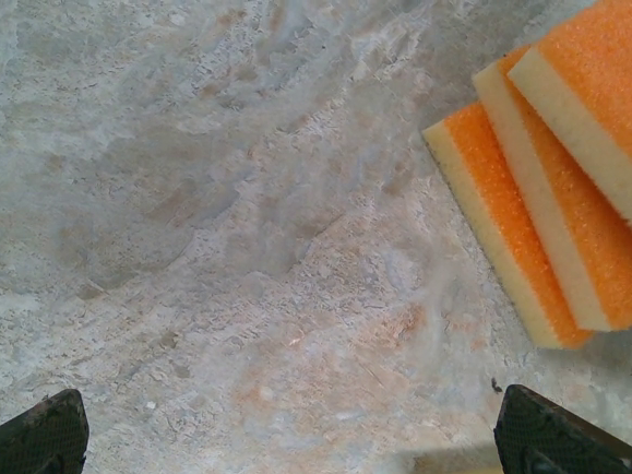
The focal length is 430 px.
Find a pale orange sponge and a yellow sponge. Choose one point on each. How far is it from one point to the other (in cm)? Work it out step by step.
Pale orange sponge: pixel (463, 142), depth ≈ 18.1 cm
Yellow sponge: pixel (588, 243), depth ≈ 16.9 cm
Difference across the image ≈ 6.3 cm
Depth difference = 18.1 - 16.9 = 1.2 cm
Straight-line distance = √(difference across the image² + depth difference²) = √(6.3² + 1.2²) = 6.4 cm
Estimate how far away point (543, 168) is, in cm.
16.7
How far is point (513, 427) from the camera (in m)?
0.089
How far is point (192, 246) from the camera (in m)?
0.169
